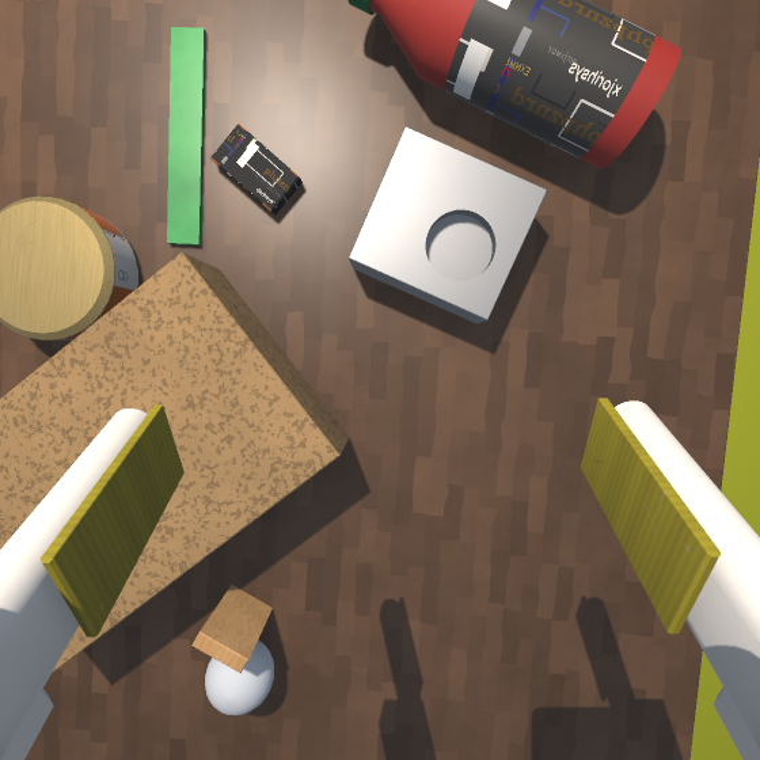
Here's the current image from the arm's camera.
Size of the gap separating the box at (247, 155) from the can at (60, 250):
3 inches
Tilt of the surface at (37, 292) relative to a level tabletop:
0 degrees
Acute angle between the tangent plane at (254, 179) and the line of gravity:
90 degrees
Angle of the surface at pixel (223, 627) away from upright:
0 degrees
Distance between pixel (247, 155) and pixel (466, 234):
6 inches
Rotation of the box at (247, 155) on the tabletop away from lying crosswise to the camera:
41 degrees
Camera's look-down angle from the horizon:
86 degrees
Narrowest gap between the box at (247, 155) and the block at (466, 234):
2 inches
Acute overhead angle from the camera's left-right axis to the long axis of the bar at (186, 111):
87 degrees
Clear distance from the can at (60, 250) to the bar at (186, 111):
1 inch
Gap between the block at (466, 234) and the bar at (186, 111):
4 inches
